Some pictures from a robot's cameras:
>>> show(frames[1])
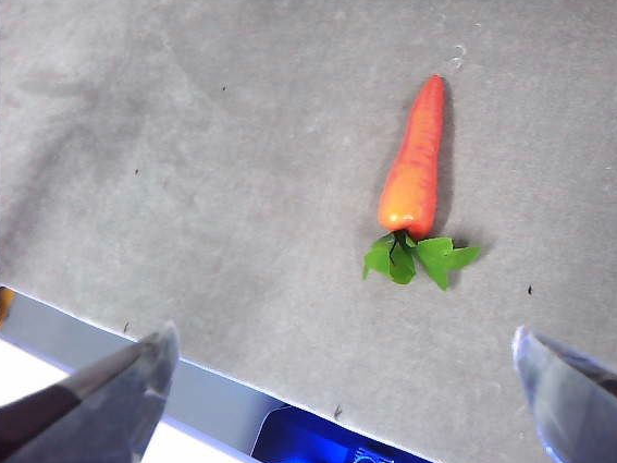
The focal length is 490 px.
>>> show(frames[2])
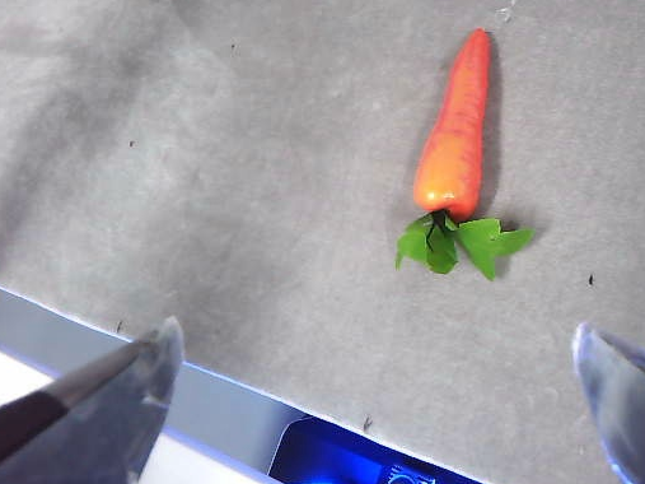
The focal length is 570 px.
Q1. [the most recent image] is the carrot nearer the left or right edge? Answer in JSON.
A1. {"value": "right"}

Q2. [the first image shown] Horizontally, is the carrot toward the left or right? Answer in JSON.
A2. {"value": "right"}

